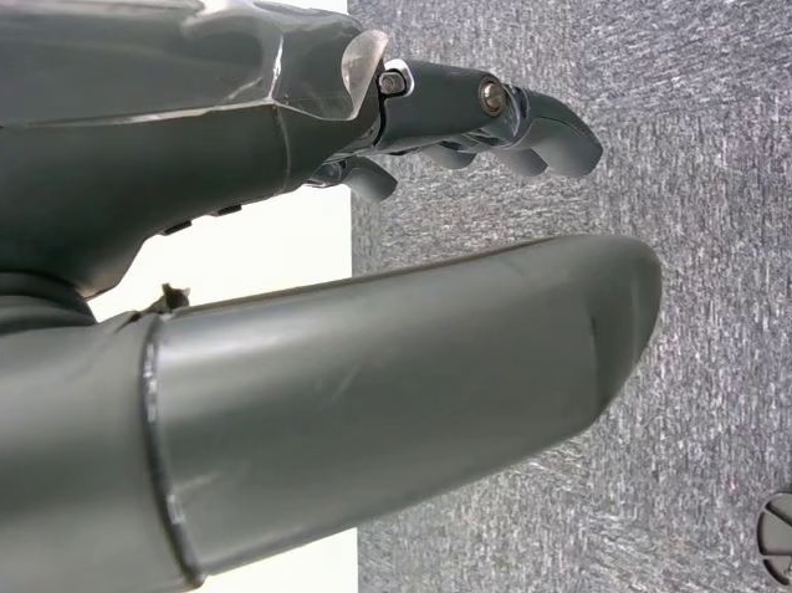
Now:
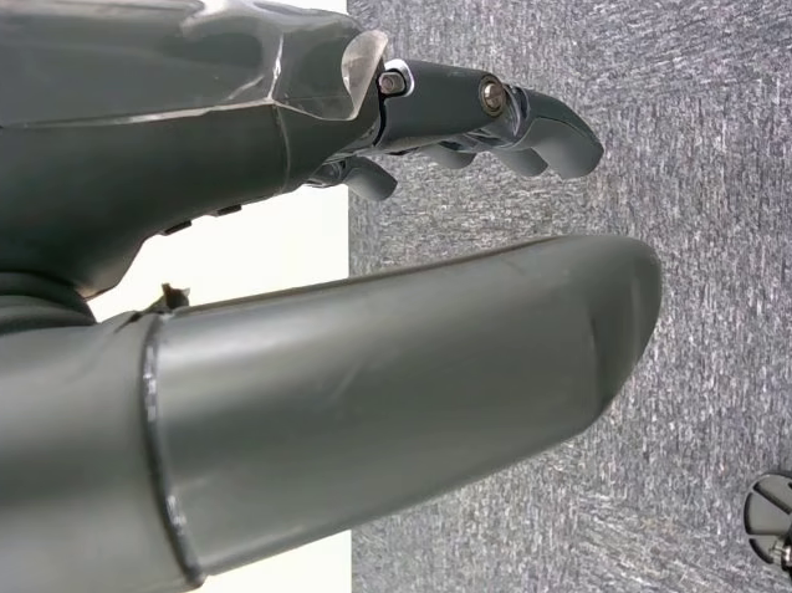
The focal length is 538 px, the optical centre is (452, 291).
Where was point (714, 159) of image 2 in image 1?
[715, 176]
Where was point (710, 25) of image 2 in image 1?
[707, 45]
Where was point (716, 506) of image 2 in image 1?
[728, 526]
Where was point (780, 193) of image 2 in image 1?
[782, 209]
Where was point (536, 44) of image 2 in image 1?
[535, 65]
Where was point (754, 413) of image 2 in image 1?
[763, 430]
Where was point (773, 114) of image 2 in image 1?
[773, 132]
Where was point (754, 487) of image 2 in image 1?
[766, 507]
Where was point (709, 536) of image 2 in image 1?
[722, 557]
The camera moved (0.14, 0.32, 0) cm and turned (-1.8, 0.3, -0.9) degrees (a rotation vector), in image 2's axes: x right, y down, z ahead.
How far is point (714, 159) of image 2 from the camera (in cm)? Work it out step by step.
Same point in image 1: (715, 176)
Lens distortion: small
Without the rotation = (715, 176) rotated by (1.8, -0.3, 0.9) degrees = (715, 163)
Disparity in y = 163 - 159 = 4 px, too small to triangulate
Estimated depth: about 42.1 cm
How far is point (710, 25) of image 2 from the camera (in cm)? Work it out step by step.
Same point in image 1: (707, 45)
Lens distortion: small
Without the rotation = (707, 45) rotated by (1.8, -0.3, 0.9) degrees = (711, 29)
Disparity in y = 29 - 25 = 4 px, too small to triangulate
Estimated depth: about 41.7 cm
